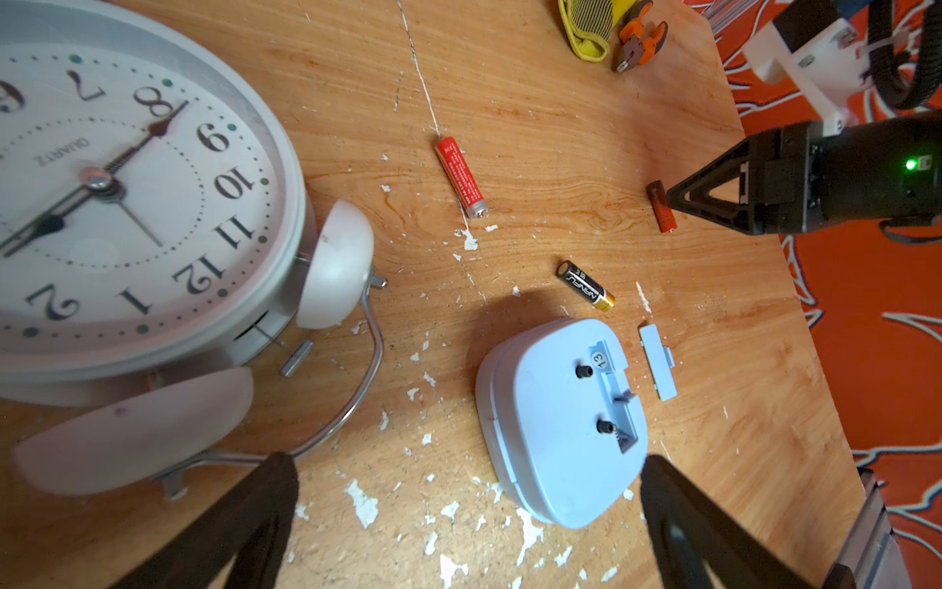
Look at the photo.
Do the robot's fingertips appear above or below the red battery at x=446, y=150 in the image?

below

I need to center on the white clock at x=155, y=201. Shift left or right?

left

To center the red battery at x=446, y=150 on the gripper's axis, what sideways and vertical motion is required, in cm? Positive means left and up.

(1.8, 6.6)

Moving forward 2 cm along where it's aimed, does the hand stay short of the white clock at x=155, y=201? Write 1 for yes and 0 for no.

1

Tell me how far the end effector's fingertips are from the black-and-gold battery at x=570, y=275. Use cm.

16.3

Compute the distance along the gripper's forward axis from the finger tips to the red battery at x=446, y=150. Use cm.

15.4

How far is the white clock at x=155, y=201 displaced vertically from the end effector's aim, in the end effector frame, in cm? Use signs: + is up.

6.4

